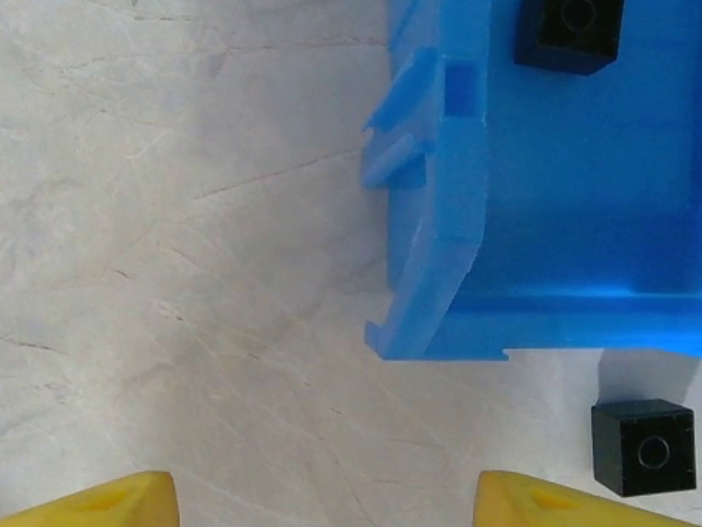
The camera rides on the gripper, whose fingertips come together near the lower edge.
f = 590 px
Tell me how far the end effector's fingertips are from the small black cube at (644,437).
(a) 0.18 m
(b) 0.34 m
(a)
Tell me how far the end effector's fingertips are from the blue tray at (620,205).
(a) 0.20 m
(b) 0.07 m
(c) 0.12 m
(a)
